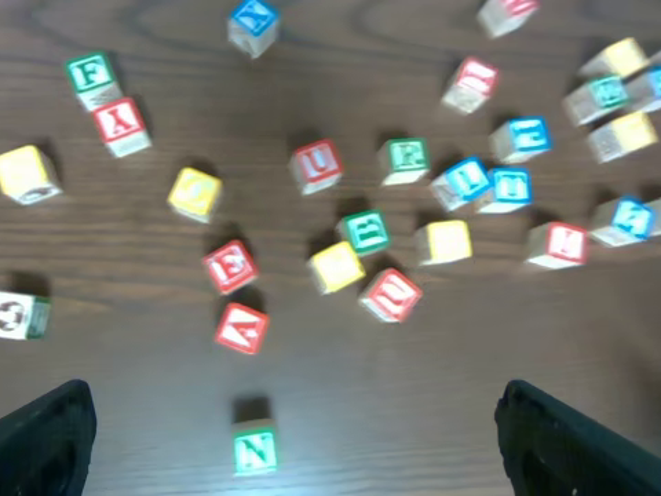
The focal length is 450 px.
find the forward offset of the yellow-topped cube near 336,266 from the fingertips along the gripper's pointing direction
~22.5 centimetres
my fingertips and the butterfly cube near 88,69: how far apart?
~33.5 centimetres
Determine the axial distance between the fingertips and the red-bordered cube near 232,269.
~21.6 centimetres
The red-bordered cube near 232,269, left or right of the fingertips, and how much?
4.4 centimetres to the left
Tell me the sideways distance I'd have to cover to line up with the yellow-topped cube near 336,266.
3.3 centimetres to the right
